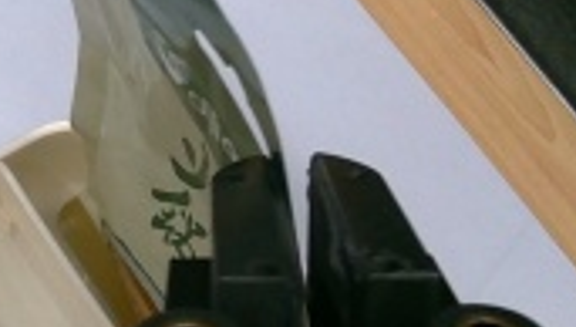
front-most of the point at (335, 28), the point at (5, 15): the point at (5, 15)
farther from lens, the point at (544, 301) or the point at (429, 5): the point at (429, 5)
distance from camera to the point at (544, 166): 37 centimeters
